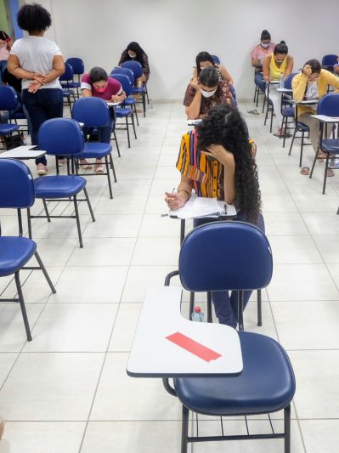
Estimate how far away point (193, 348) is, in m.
1.368
